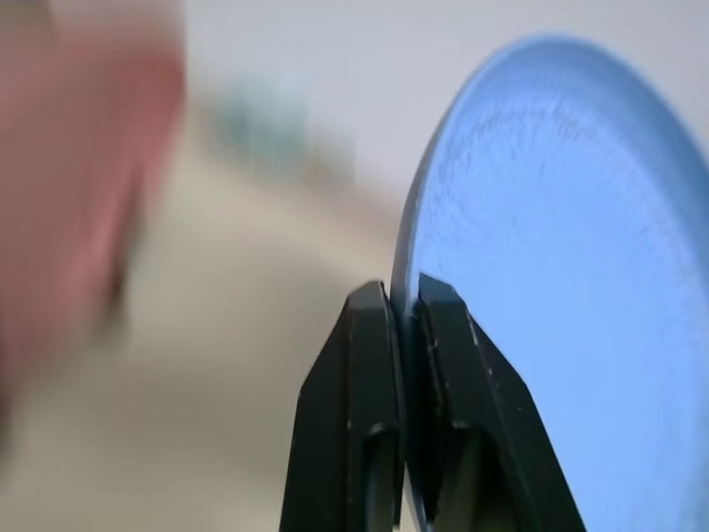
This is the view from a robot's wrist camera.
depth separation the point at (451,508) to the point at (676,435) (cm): 10
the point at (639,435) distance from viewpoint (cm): 15
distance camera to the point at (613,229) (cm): 17
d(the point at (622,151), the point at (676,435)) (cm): 11
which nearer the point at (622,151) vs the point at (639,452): point at (639,452)
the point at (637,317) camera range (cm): 17
